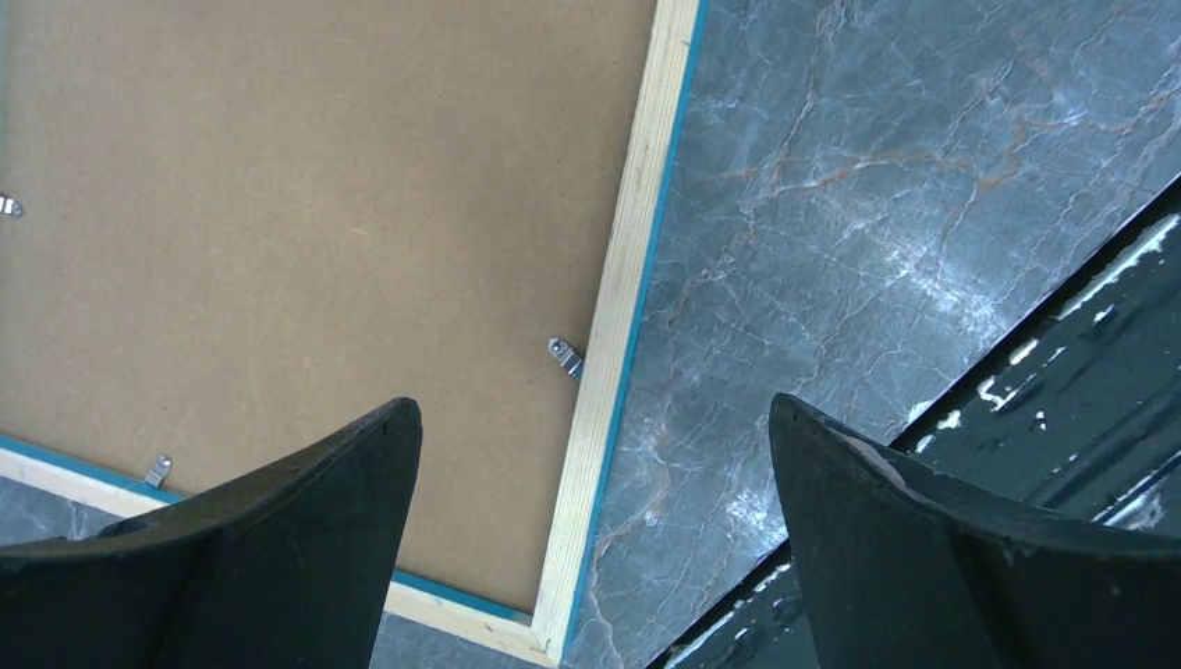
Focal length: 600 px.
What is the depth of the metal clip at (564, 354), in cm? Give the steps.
Real size ~ 1.8 cm
Edge pixels: (550, 339), (580, 372)
Size in pixels = sqrt((580 - 550)**2 + (372 - 339)**2) = 45 px
Depth = focal length * real size / size in pixels = 600 * 1.8 / 45 = 24.0 cm
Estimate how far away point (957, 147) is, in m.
0.207
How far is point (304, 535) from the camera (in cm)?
9.0
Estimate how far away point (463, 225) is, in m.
0.249
